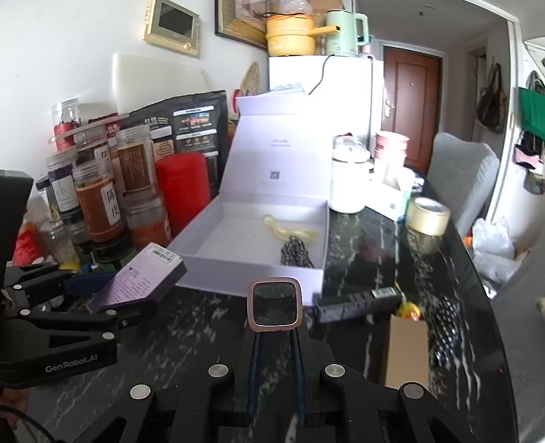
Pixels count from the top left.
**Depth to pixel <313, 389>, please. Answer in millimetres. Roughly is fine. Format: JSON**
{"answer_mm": 63}

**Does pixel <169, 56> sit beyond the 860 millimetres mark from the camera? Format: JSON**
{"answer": false}

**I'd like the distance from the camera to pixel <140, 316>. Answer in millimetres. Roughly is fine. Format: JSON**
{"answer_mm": 159}

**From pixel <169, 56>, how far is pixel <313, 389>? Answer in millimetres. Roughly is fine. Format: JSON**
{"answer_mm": 805}

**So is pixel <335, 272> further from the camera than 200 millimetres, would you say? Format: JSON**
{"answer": true}

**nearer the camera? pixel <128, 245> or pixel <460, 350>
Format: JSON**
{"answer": "pixel <460, 350>"}

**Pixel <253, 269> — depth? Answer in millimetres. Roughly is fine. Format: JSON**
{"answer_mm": 315}

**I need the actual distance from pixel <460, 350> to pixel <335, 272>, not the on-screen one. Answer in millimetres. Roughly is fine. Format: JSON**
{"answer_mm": 223}

